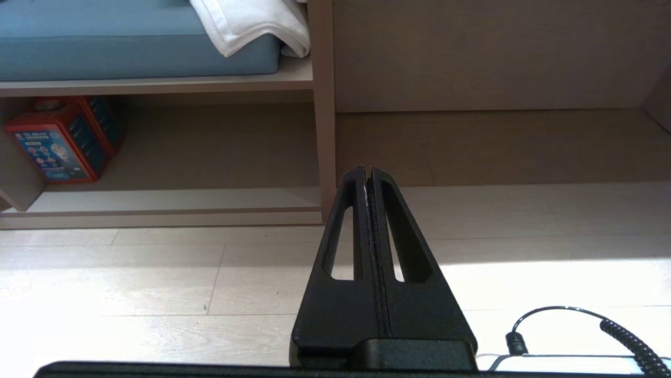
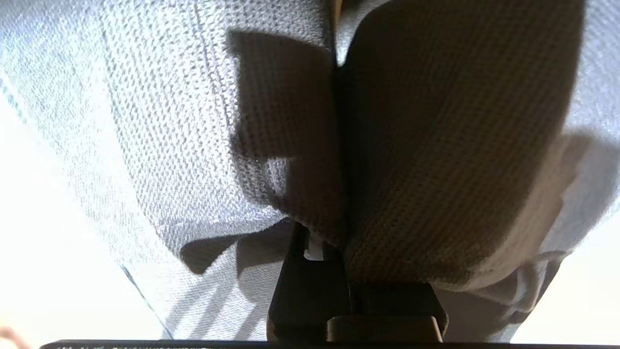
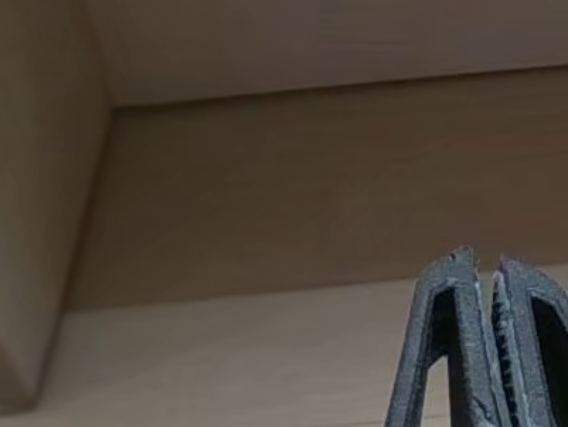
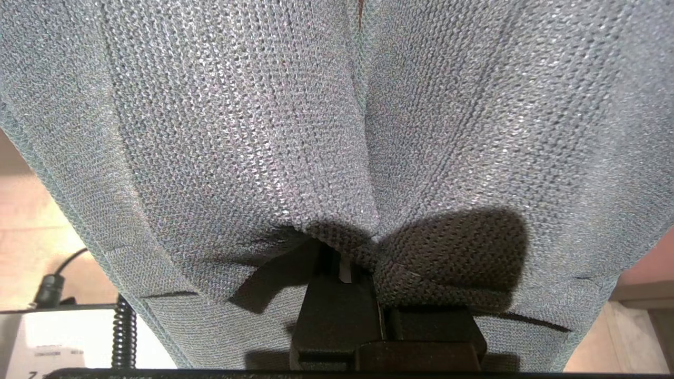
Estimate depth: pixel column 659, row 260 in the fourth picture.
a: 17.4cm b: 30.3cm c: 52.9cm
c
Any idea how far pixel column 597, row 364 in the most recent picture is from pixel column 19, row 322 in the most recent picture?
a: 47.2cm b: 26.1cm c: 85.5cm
c
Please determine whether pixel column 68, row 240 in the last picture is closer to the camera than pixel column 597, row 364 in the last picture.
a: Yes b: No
b
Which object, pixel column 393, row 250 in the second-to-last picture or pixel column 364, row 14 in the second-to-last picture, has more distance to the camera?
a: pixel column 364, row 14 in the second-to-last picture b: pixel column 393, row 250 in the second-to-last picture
a
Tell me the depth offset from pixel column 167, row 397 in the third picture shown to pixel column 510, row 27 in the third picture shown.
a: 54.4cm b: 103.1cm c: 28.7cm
c
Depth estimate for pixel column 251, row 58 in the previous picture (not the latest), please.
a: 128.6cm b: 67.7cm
a
